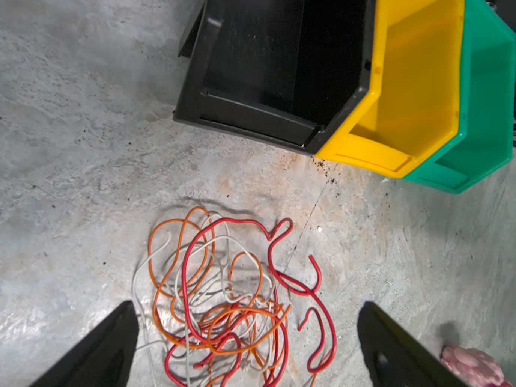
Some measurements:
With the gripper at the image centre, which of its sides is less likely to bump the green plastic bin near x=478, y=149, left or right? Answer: Left.
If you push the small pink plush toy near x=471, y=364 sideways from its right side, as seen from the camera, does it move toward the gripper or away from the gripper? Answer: Toward the gripper.
